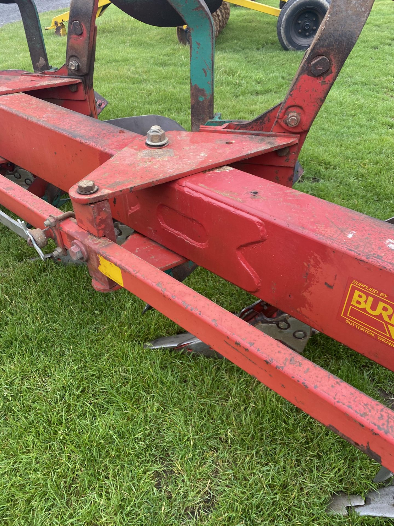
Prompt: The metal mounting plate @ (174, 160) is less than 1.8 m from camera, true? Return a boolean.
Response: True

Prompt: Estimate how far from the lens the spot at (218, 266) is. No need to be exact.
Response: About 108 cm.

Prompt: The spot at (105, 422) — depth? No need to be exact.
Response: About 119 cm.

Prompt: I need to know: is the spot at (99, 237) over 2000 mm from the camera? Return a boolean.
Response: False

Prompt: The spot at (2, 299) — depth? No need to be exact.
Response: About 149 cm.

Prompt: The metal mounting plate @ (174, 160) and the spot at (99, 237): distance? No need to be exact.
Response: About 22 cm.

